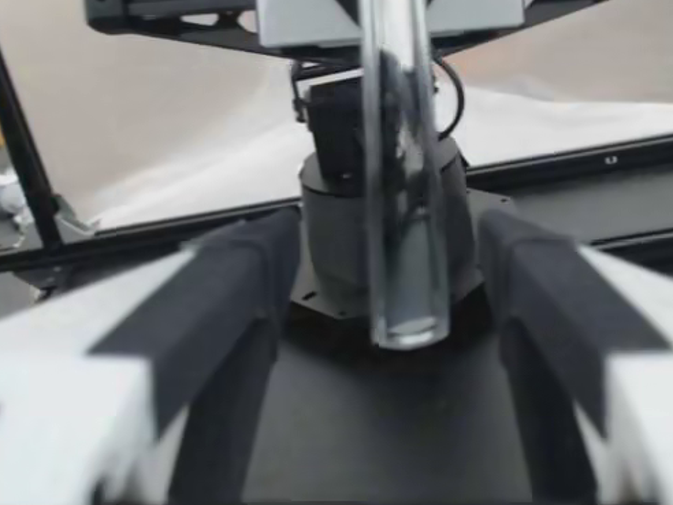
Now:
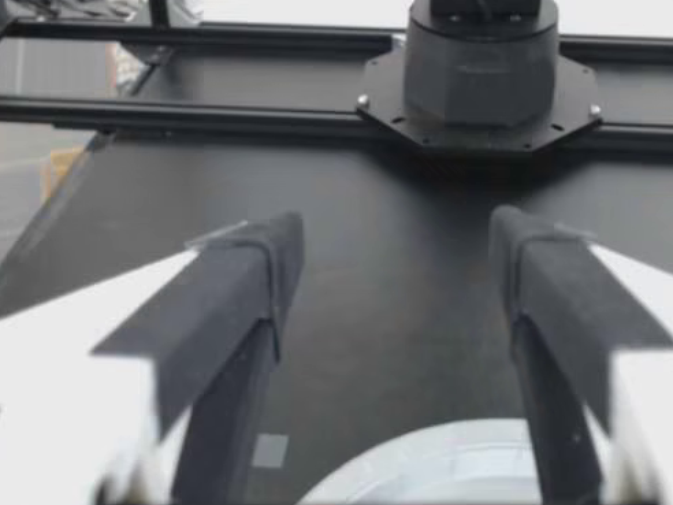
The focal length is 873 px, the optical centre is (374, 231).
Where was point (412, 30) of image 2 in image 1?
[307, 198]
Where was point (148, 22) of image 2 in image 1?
[39, 244]
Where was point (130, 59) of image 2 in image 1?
[25, 288]
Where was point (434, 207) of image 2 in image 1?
[363, 386]
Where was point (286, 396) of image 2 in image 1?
out of view
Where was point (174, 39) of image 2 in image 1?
[69, 256]
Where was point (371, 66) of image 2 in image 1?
hidden
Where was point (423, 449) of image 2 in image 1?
out of view
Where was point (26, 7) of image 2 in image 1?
out of view
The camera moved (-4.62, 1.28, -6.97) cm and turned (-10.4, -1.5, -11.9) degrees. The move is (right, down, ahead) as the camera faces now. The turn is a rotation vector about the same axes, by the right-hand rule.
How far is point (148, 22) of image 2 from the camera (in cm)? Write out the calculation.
Match in image 1: (39, 244)
Lens distortion: small
With the camera's turn undone = (39, 244) rotated by (10.4, 1.5, 11.9) degrees = (79, 18)
Disparity in x = 79 - 148 = -69 px
Pixels from centre = 79 - 374 = -295 px
Depth = (focal length * move right - pixels from centre * move ahead) / disparity = (873 * (-4.62) - (-295) * (-6.97)) / (-69) = (-4033.26 - 2056.15) / (-69) = -6089.41 / (-69) = 88.3 cm
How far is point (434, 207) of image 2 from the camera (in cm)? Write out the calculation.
Match in image 1: (363, 386)
Lens distortion: small
With the camera's turn undone = (363, 386) rotated by (10.4, 1.5, 11.9) degrees = (371, 224)
Disparity in x = 371 - 434 = -63 px
Pixels from centre = 371 - 374 = -3 px
Depth = (focal length * move right - pixels from centre * move ahead) / disparity = (873 * (-4.62) - (-3) * (-6.97)) / (-63) = (-4033.26 - 20.91) / (-63) = -4054.17 / (-63) = 64.4 cm
